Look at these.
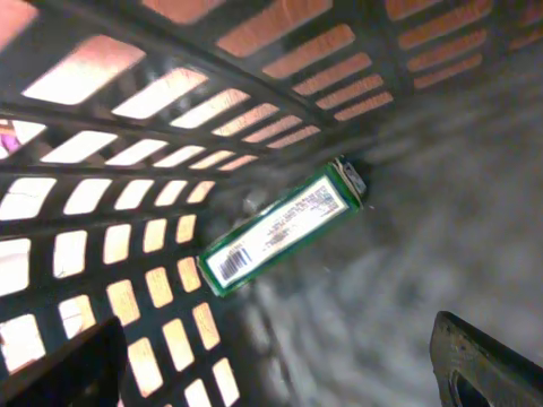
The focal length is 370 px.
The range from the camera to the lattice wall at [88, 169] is 0.131 m.
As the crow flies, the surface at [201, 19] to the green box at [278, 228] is 0.118 m.
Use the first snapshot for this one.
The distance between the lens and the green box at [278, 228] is 0.179 m.
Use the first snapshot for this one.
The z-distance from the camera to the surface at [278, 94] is 0.122 m.
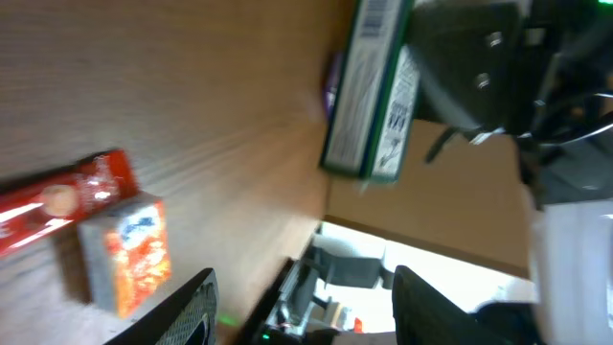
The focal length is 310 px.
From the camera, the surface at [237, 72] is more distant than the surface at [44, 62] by 0.178 m.
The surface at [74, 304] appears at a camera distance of 0.206 m.
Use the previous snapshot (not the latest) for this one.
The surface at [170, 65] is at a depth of 0.086 m.
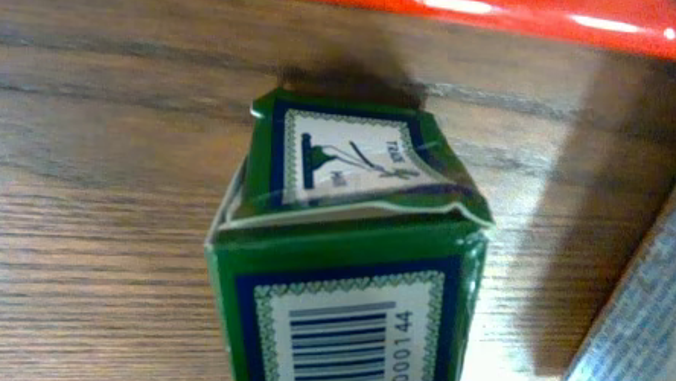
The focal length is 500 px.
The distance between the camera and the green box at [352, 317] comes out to 0.050 m.
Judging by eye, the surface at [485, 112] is 0.076 m from the camera.
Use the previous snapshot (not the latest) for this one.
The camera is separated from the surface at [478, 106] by 0.168 m.
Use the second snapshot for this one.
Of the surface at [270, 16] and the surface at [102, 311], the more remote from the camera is the surface at [270, 16].
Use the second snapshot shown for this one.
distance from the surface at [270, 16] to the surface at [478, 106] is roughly 0.306 m
